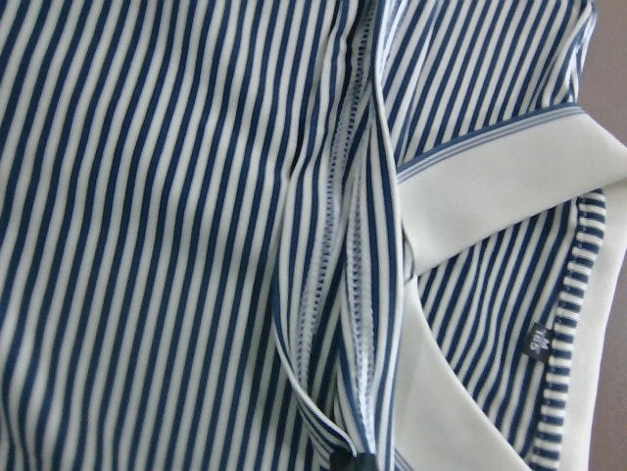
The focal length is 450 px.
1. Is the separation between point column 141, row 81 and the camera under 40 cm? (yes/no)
yes
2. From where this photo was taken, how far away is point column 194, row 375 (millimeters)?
about 157 mm
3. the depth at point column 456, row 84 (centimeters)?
about 19.1 cm
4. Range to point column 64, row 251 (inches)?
about 5.9 in
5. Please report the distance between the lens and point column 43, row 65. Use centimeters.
about 14.7 cm
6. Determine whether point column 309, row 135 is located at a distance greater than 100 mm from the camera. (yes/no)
yes
